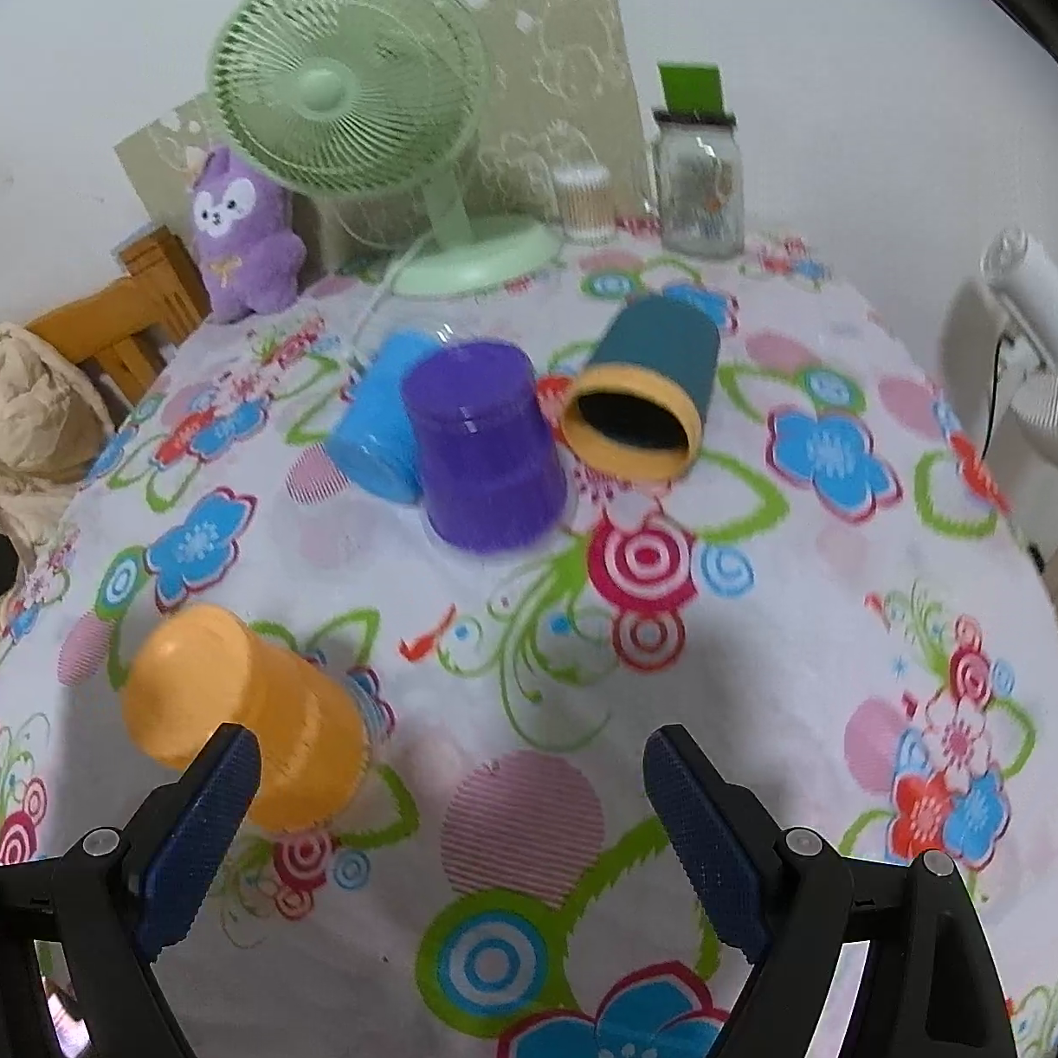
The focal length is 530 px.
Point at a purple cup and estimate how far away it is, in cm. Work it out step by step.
Position in the image: (495, 488)
Endpoints: (465, 344), (507, 549)
Apparent span = sqrt((507 - 465)^2 + (549 - 344)^2) = 209 px
Physical span ≈ 8.9 cm
Distance = focal length * physical span / apparent span = 530 * 8.9 / 209 = 22.6 cm
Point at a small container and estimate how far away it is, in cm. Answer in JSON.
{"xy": [582, 187], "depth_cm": 37.9}
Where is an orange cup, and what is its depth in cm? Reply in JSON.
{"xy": [206, 672], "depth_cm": 14.7}
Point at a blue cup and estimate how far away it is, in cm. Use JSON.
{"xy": [370, 445], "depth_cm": 23.6}
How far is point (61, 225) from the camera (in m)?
0.470
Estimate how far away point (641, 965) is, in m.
0.133
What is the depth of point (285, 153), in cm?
28.8
